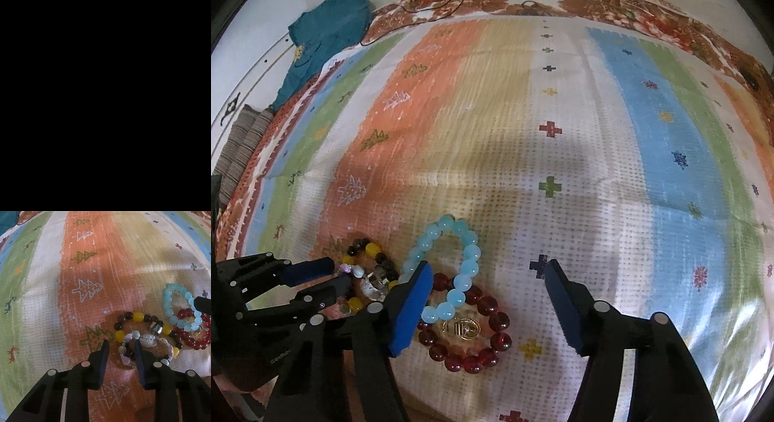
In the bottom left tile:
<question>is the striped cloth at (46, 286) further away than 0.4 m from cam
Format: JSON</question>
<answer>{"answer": false}</answer>
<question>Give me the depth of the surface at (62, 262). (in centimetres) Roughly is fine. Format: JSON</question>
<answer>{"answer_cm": 16}</answer>
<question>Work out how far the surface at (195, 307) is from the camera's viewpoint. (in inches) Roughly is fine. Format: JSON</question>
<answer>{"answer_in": 4}</answer>
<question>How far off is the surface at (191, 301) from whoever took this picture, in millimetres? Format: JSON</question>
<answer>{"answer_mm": 130}</answer>
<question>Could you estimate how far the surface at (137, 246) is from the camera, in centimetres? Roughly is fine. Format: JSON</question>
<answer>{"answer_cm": 17}</answer>
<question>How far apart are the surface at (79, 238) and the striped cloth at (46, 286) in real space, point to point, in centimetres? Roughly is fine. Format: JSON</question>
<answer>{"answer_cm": 12}</answer>
